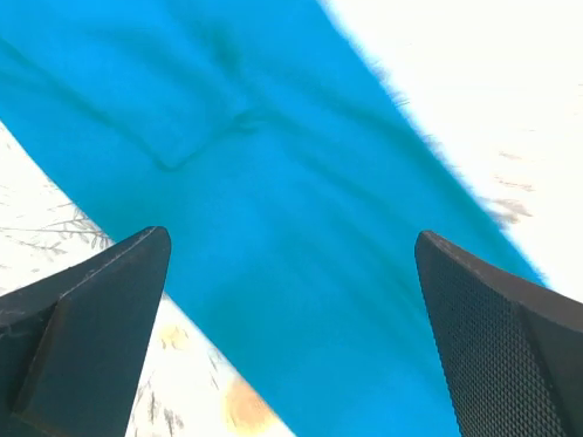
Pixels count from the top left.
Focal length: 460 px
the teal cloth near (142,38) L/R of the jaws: left
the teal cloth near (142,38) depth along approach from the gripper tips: 163 mm
